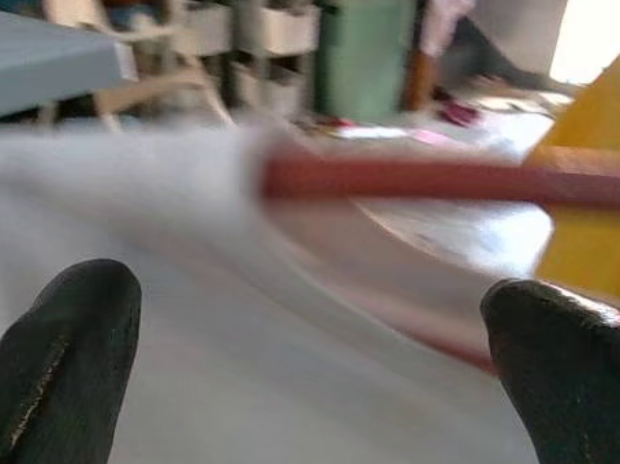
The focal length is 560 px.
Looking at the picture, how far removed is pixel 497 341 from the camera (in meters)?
0.101

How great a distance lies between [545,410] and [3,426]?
74mm

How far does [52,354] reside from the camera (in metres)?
0.066

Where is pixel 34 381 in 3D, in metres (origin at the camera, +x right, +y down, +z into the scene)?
(-0.032, 0.017, 0.062)

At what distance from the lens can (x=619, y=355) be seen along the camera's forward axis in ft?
0.233

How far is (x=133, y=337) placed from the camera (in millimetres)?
95

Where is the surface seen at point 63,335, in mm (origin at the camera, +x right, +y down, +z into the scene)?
(-32, 13, 70)

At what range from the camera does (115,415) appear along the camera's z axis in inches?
3.35

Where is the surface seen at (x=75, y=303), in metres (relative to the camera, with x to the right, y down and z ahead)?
(-0.034, 0.010, 0.079)

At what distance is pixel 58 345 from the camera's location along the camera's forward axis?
0.068 meters

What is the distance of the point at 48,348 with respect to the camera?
0.067 m

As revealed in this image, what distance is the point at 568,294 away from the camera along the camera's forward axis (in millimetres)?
89

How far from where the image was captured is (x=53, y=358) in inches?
2.59
